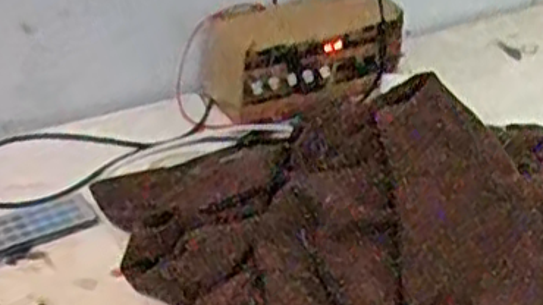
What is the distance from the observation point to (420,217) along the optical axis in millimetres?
505

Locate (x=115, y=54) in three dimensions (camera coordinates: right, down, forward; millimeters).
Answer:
(-143, -90, 791)

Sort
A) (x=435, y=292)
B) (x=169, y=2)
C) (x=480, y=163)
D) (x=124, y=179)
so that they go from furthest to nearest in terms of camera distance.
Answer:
(x=169, y=2) > (x=124, y=179) > (x=480, y=163) > (x=435, y=292)

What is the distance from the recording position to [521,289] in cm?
48.5

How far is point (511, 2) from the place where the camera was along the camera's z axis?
96.1cm

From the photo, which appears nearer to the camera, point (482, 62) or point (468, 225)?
point (468, 225)

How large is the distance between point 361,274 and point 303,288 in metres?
0.04

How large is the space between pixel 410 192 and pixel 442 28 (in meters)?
0.45

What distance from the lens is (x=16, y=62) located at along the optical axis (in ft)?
2.30

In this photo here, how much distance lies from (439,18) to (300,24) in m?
0.19

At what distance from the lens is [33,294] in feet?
1.86

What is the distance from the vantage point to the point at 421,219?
505mm

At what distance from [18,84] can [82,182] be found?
0.13m

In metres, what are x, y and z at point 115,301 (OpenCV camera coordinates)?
(-0.103, 0.098, 0.562)

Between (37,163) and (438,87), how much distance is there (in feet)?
1.08

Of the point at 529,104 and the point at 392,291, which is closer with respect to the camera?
the point at 392,291

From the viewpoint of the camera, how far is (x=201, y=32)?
75.0 centimetres

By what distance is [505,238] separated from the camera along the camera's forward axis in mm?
505

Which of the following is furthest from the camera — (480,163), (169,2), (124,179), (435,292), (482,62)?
(482,62)

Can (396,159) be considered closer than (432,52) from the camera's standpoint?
Yes

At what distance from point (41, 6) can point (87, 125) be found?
0.396ft

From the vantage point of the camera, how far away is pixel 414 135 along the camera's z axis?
537 millimetres

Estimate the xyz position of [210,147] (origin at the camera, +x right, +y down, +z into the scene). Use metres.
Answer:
(-0.051, -0.004, 0.710)
